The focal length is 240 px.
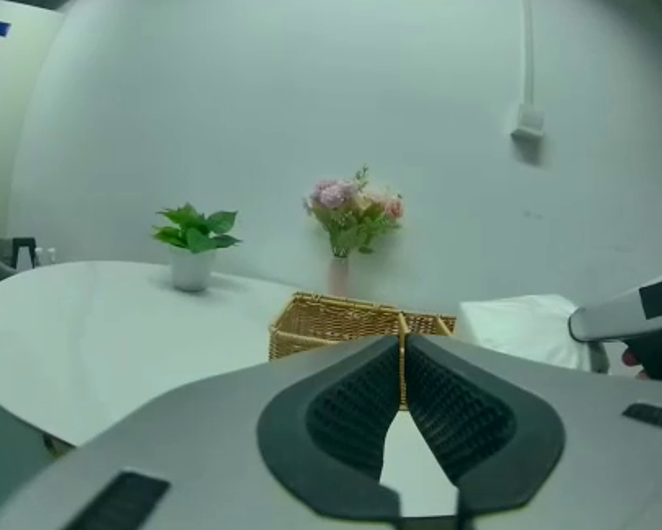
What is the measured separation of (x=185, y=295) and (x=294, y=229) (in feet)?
1.048

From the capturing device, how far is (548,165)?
1.688 ft

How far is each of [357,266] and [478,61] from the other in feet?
2.446

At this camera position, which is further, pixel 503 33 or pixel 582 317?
pixel 503 33

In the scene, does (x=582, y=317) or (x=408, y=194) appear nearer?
(x=582, y=317)

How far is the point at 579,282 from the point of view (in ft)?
1.821

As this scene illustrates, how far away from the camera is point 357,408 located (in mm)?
86

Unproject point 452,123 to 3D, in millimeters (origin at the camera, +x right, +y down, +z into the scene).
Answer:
(329, -400, 558)

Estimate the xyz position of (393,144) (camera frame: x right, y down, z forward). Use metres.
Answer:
(0.161, -0.330, 0.604)

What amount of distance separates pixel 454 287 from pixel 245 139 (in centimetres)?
75.1

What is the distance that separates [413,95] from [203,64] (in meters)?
0.739

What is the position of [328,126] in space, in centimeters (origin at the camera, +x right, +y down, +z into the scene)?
(-2.3, -38.4, 63.1)

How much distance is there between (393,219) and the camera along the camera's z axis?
1.667 feet

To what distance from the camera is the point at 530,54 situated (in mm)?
445

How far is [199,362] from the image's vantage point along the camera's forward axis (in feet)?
1.192

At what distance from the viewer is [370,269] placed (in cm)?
67.7

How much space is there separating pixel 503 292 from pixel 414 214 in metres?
0.360

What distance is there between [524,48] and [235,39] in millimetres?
1008

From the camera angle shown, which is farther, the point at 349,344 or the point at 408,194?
the point at 408,194

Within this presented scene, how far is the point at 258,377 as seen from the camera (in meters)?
0.083

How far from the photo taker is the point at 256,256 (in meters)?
0.737
